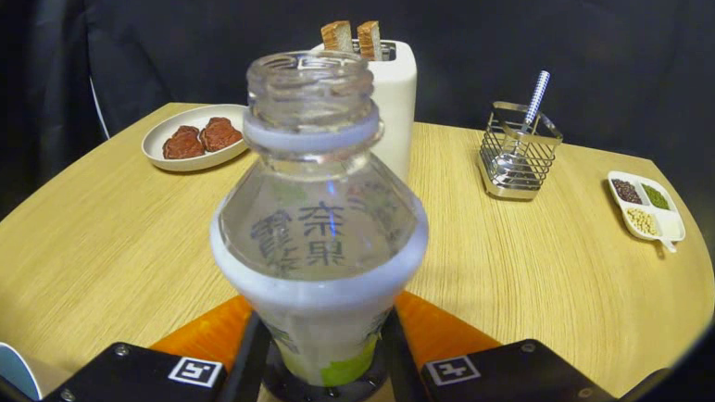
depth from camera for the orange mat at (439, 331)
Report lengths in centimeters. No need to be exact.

10 centimeters or so.

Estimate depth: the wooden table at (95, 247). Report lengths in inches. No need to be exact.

9 inches from the camera.

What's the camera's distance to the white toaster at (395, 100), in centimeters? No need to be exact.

The white toaster at (395, 100) sits about 23 centimeters away.

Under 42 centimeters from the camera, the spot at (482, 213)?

Yes

